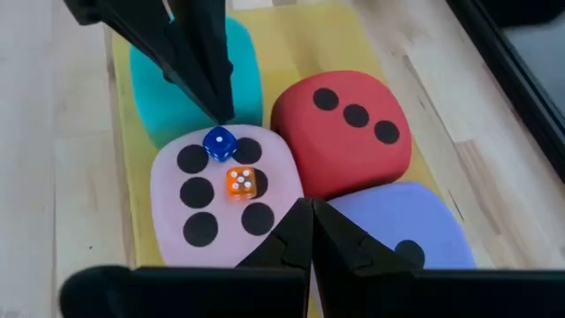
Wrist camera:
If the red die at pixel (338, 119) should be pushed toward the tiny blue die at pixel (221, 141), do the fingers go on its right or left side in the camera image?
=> right
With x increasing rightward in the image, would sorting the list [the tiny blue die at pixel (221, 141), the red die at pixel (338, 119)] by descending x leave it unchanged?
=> no
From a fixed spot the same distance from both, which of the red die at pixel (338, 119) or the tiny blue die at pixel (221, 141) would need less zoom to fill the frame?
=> the red die
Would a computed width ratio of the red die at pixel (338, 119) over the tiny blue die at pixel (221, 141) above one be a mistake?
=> no
